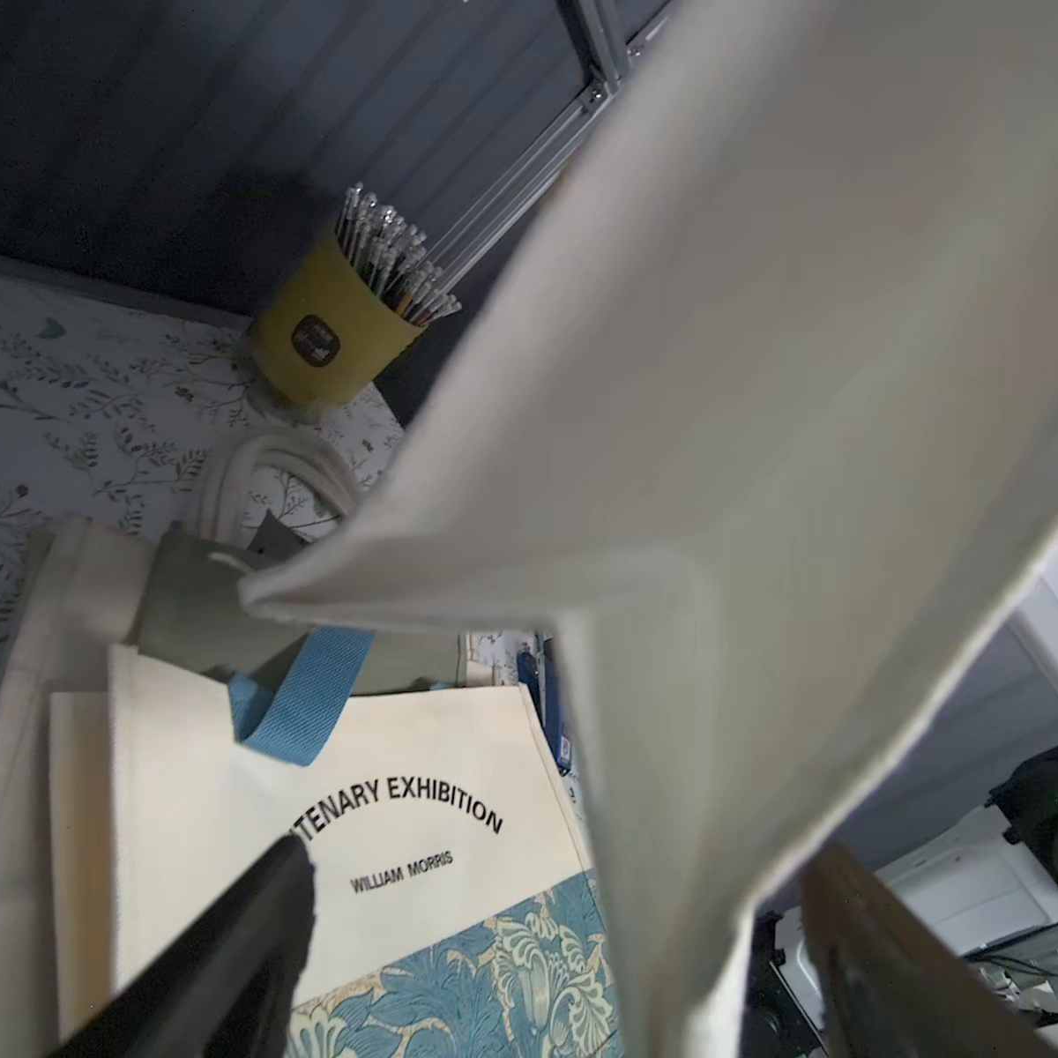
Question: Does the yellow pencil cup surpass 30 cm in width? Return a boolean.
Answer: False

